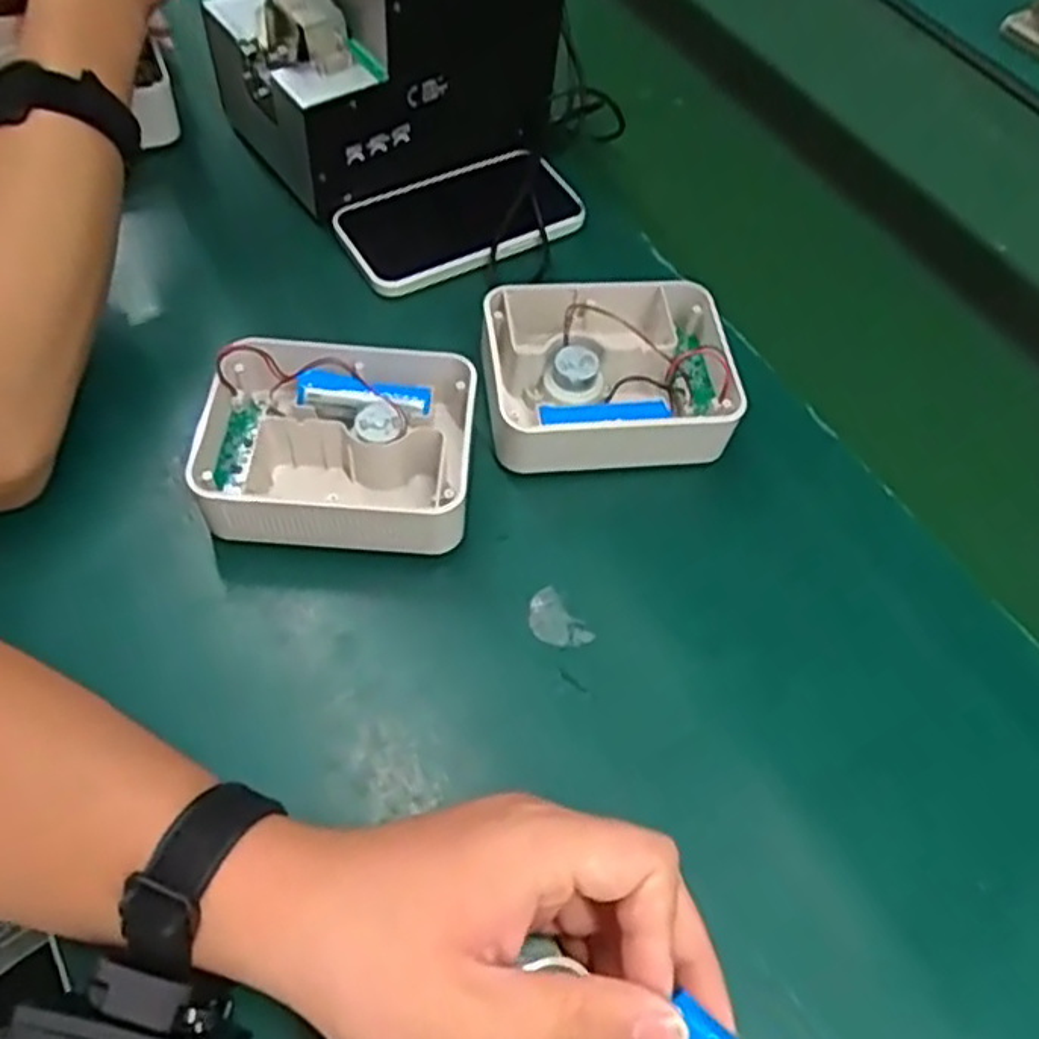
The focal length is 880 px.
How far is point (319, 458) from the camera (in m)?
0.413
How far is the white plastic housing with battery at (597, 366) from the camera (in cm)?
47.1
